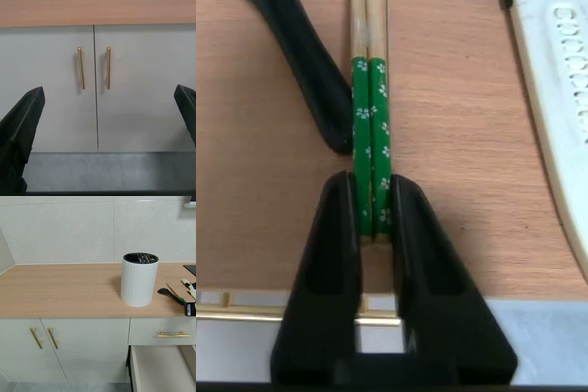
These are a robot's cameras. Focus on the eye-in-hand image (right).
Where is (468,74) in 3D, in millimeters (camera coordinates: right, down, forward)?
(36, -58, 177)

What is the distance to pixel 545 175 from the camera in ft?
0.560

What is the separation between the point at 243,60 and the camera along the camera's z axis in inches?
6.09

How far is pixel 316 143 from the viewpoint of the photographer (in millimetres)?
151

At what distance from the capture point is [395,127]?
16.2 centimetres

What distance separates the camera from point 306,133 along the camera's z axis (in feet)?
0.496

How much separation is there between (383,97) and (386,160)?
28 millimetres

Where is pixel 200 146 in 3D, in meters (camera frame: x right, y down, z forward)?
(-0.081, -0.021, 0.142)

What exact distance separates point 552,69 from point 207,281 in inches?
6.96

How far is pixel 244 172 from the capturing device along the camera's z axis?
0.466 ft

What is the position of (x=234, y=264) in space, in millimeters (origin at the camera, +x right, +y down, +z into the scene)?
(-61, 27, 132)

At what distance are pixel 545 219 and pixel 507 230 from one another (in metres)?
0.018

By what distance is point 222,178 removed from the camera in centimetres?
14.0

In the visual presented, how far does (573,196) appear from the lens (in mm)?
160

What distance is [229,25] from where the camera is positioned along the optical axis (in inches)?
6.21

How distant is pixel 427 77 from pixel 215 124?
100 mm

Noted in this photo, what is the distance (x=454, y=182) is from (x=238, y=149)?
0.308 feet

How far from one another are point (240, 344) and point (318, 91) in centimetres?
45.6
